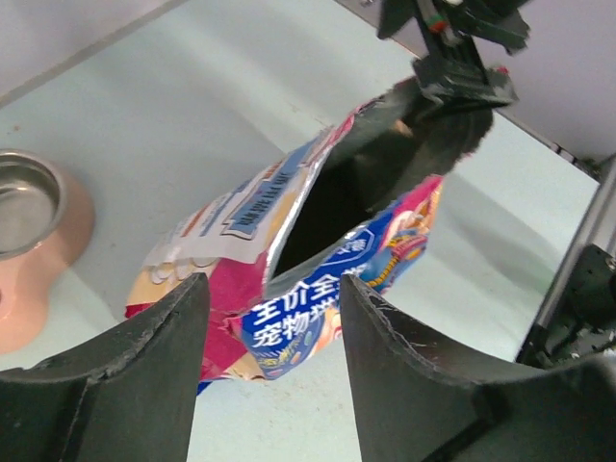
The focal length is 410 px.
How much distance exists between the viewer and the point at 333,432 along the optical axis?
43.8 centimetres

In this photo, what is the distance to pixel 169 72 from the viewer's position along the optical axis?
1.958 feet

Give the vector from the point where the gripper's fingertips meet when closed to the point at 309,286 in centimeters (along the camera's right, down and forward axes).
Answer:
(1.5, 1.6, 10.7)

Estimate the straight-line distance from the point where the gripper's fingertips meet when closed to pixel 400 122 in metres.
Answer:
0.226

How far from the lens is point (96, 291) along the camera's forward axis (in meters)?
0.440

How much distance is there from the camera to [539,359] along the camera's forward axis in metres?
0.521

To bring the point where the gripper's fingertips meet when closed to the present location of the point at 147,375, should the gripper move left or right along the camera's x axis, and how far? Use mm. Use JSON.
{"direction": "left", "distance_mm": 18}

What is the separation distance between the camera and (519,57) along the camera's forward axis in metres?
0.714

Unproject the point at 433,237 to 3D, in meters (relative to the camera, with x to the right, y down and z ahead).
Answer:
(0.169, 0.009, 0.576)

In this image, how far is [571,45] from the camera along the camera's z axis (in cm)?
66.2

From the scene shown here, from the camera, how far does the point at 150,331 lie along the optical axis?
0.089m

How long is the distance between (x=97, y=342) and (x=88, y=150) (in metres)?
0.506

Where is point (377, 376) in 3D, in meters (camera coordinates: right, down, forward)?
(0.016, 0.033, 0.096)

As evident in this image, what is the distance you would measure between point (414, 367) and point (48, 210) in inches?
19.68

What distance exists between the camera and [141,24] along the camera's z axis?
0.626 metres

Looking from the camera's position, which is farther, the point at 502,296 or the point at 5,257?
the point at 502,296

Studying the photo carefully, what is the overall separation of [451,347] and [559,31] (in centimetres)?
74.9

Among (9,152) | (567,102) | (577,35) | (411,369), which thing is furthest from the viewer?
(567,102)

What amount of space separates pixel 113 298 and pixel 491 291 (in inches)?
18.54

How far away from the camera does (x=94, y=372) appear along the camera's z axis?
0.062 m

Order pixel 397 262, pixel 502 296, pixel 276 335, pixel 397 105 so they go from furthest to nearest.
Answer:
pixel 502 296 → pixel 397 262 → pixel 397 105 → pixel 276 335

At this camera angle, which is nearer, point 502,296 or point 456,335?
point 456,335

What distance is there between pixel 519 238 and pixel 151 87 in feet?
1.866

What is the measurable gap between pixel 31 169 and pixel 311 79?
0.417 m

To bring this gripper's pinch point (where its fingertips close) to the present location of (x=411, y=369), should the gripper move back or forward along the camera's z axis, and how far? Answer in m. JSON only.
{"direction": "back", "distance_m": 0.076}

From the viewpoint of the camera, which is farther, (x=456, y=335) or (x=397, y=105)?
(x=456, y=335)

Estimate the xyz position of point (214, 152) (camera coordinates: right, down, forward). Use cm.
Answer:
(-12.8, -10.6, 55.4)
